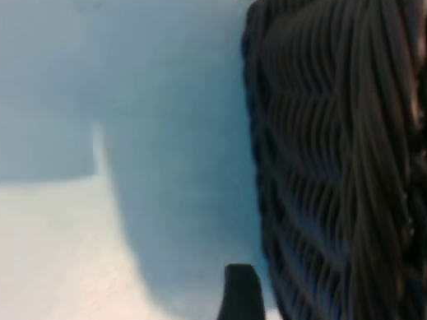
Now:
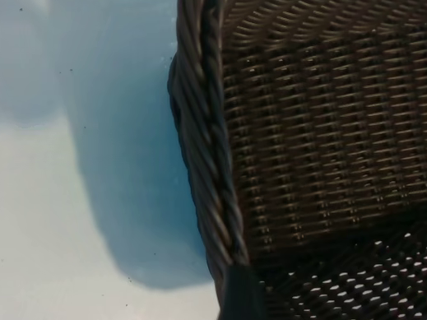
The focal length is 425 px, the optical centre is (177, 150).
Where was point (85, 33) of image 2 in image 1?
out of view
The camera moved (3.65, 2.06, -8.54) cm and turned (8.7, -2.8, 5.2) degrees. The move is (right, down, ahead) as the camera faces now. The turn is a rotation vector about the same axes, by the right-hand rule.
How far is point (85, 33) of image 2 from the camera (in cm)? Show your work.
Match in image 1: out of view, so can't triangulate
Depth by eye ≈ 21.4 cm
